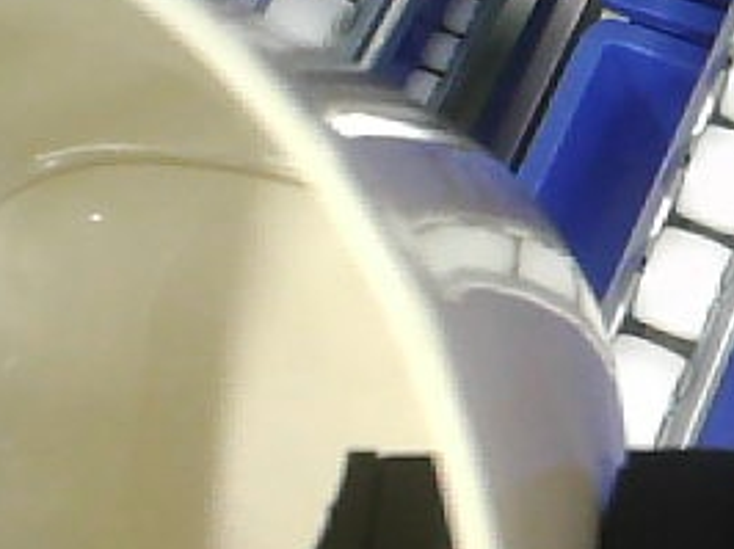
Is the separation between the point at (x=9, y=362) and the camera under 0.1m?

no

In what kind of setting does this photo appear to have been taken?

A storage rack or workstation with roller tracks.

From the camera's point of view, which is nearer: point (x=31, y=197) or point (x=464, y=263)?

point (x=464, y=263)

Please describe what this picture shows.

A large, glossy, cream-coloured rounded object fills much of the view in front of blue bins and rows of white rollers, with dark gripper parts at the bottom edge.

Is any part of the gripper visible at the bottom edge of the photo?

Yes, dark gripper parts are visible.

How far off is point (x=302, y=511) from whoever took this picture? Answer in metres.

roughly 0.173m

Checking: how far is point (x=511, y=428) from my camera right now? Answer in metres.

roughly 0.094m

